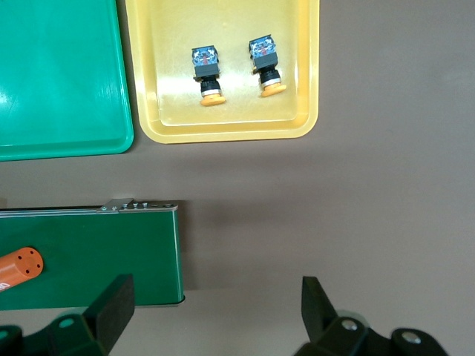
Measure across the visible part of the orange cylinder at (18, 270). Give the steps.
Actual size ≈ 4.4 cm
Endpoints: (11, 253), (23, 281)
Apparent size = √((23 - 11)² + (281 - 253)²) = 30 px
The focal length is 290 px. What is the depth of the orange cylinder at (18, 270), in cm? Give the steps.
Depth = focal length · actual size / apparent size = 290 · 4.4 / 30 = 42.5 cm
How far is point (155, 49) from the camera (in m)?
0.428
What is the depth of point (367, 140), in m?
0.462
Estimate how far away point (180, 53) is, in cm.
43.1
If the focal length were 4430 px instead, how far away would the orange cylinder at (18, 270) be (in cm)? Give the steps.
Depth = focal length · actual size / apparent size = 4430 · 4.4 / 30 = 649.7 cm
